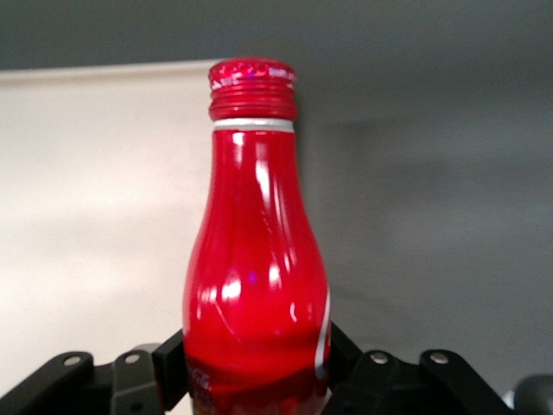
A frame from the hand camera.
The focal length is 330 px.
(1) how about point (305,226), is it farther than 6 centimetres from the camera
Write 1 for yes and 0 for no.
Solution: 1
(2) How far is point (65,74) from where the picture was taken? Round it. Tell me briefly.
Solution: 21 centimetres from the camera.
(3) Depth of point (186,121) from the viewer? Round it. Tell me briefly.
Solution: Looks like 21 centimetres.
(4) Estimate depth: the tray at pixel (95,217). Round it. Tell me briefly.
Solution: 22 centimetres, roughly.
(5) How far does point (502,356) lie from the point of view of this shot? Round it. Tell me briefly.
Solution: That's 24 centimetres.
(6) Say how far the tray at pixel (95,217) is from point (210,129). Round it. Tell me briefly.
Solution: About 10 centimetres, straight-line.
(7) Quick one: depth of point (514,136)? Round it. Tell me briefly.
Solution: The camera is 22 centimetres from point (514,136).
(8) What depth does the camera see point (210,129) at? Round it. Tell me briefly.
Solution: About 21 centimetres from the camera.
